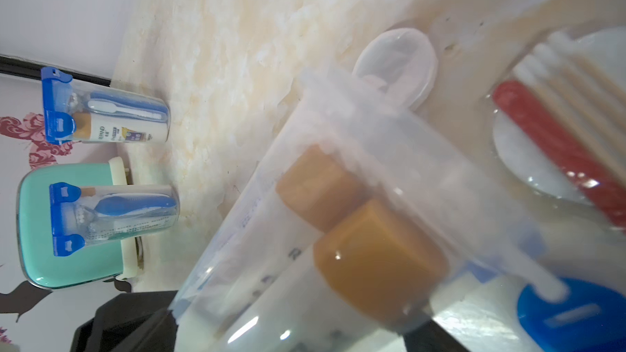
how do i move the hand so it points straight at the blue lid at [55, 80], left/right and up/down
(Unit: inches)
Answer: Left by 11.5 inches / up by 2.8 inches
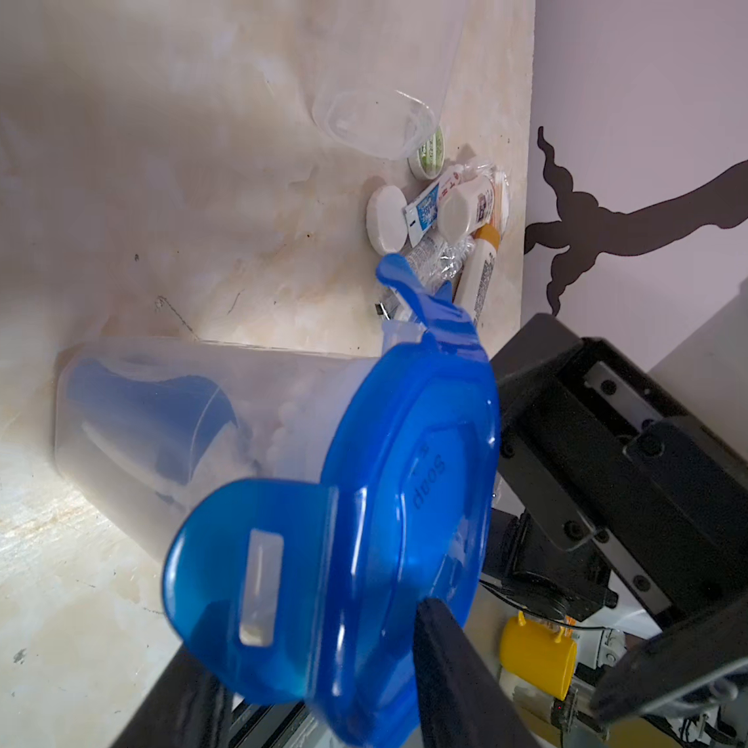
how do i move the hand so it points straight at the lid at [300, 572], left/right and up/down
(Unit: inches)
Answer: Left by 0.1 inches / up by 1.2 inches
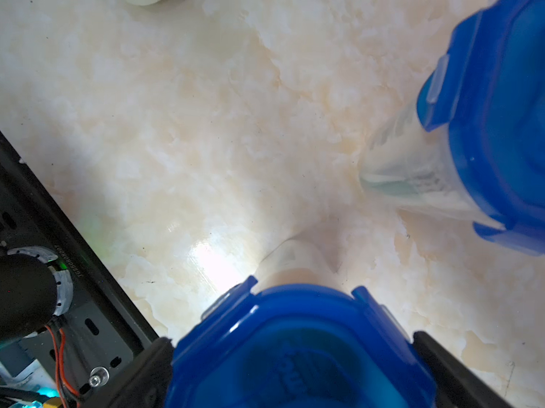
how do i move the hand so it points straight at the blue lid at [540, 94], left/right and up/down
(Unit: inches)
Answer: Right by 3.0 inches / up by 3.3 inches
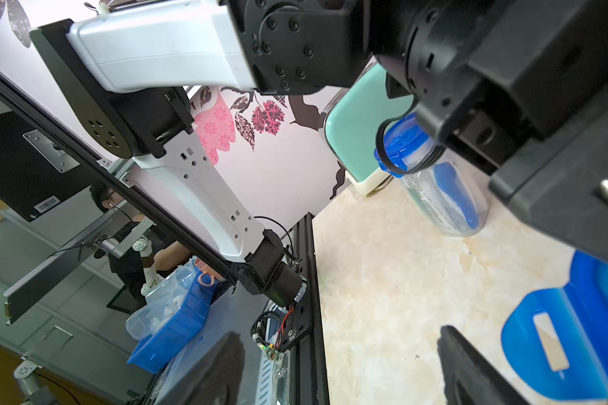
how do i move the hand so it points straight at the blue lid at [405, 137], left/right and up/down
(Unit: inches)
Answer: Right by 2.7 inches / up by 0.5 inches
